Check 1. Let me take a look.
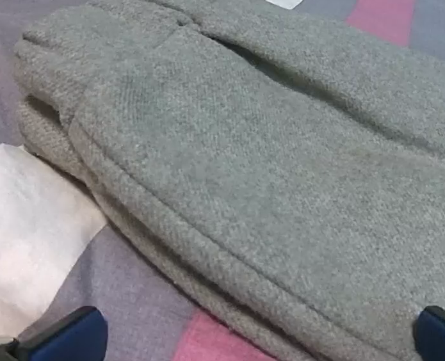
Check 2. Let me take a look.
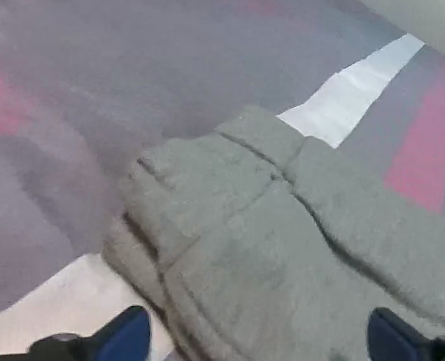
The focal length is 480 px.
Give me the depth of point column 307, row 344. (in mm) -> 174 mm
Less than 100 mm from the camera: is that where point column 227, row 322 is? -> nope
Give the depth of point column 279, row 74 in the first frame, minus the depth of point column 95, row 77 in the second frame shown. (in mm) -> -111 mm
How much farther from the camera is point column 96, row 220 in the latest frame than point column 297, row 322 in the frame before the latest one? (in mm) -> 84 mm
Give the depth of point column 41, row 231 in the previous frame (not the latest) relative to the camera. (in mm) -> 151 mm
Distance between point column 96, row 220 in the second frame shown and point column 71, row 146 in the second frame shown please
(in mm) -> 54 mm
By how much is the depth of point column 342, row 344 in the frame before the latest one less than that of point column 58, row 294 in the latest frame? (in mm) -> 48 mm
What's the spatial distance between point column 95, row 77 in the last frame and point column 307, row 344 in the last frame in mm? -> 227 mm
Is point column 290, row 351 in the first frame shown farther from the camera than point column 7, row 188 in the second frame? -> nope
